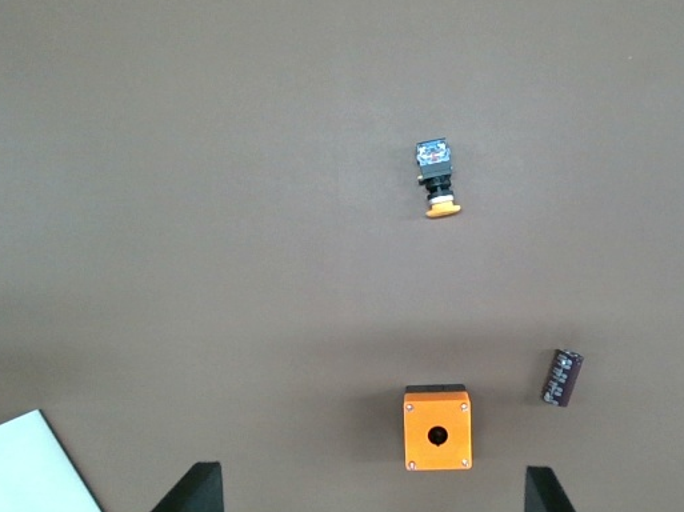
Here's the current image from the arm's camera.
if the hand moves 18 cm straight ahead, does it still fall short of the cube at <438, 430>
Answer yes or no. Yes.
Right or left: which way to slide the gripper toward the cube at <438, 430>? right
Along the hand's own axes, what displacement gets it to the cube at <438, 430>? 4.2 cm right, 13.7 cm down, 38.7 cm forward.
